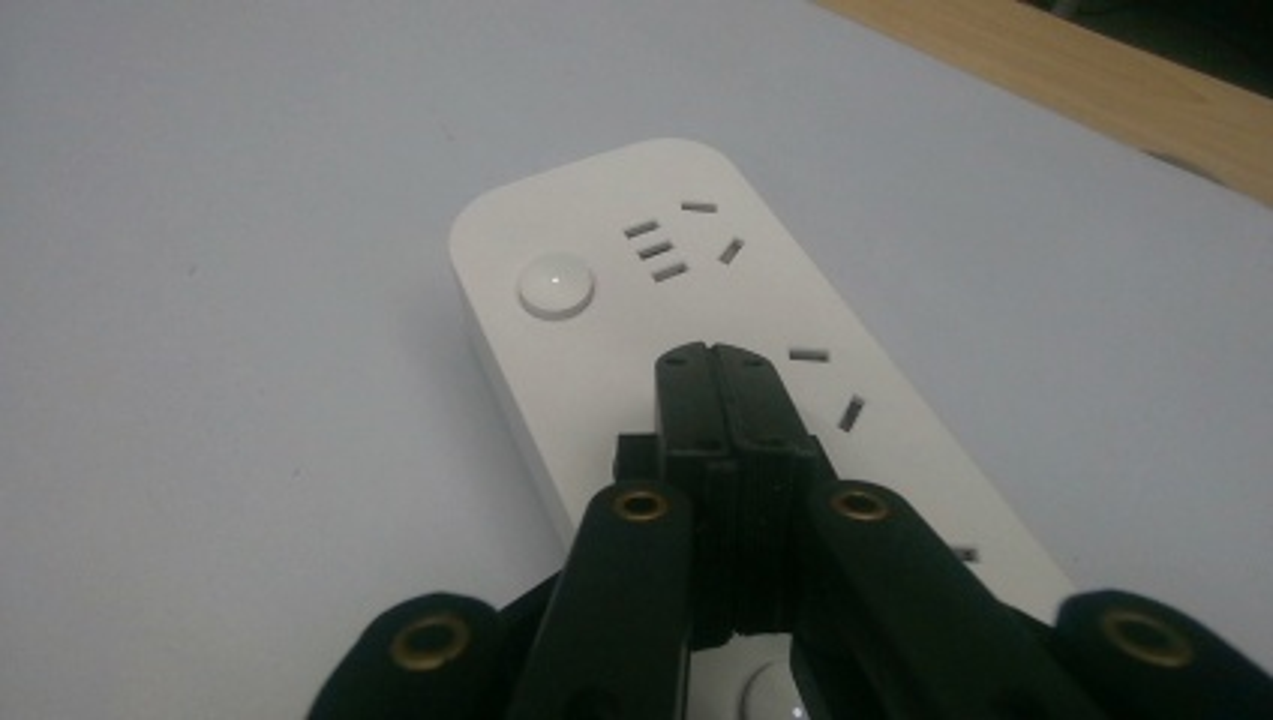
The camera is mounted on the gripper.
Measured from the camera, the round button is 13cm away.
